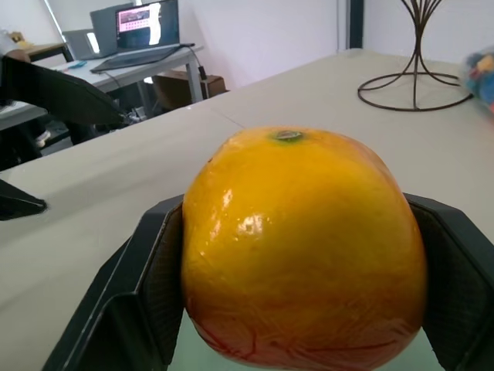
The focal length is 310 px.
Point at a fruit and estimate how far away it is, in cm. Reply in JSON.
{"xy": [304, 277], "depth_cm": 6.2}
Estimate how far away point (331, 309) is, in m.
0.064
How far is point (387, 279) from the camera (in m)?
0.064
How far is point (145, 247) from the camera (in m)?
0.066
